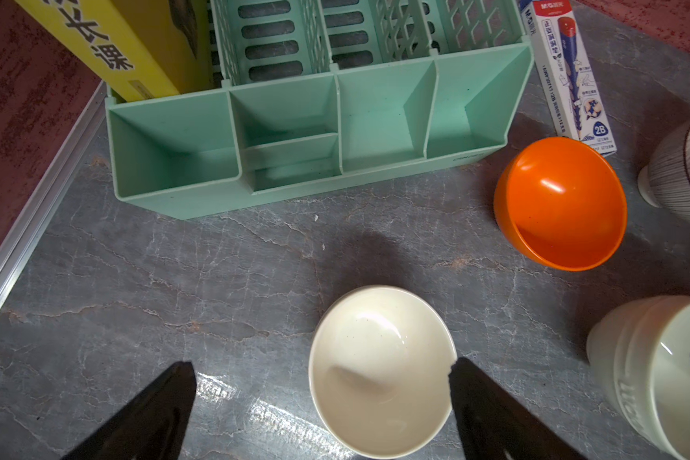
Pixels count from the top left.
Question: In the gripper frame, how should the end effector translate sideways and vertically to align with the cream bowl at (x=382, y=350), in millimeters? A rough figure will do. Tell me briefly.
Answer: Move the gripper 53mm to the right and 107mm down.

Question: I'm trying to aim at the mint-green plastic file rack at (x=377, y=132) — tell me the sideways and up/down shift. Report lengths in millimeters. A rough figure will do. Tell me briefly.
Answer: Go 55mm to the right and 43mm up.

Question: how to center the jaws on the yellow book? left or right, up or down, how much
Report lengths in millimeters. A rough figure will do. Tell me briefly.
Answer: You'd go 98mm to the left and 108mm up.

